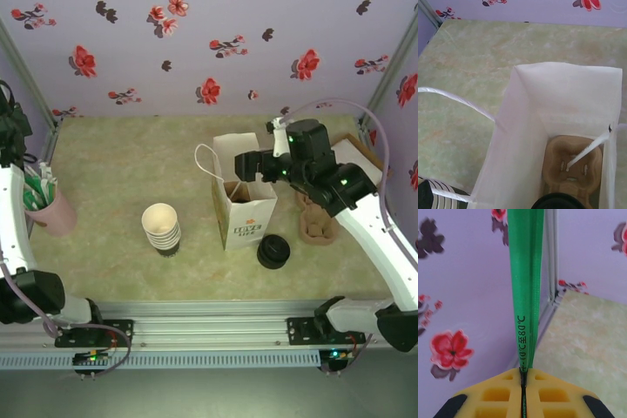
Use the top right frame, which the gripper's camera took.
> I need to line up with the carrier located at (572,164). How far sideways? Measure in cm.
8.4 cm right, approximately.
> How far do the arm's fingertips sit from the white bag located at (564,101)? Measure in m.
About 0.197 m.
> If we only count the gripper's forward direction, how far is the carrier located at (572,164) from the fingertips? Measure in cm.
Close to 25.0 cm.
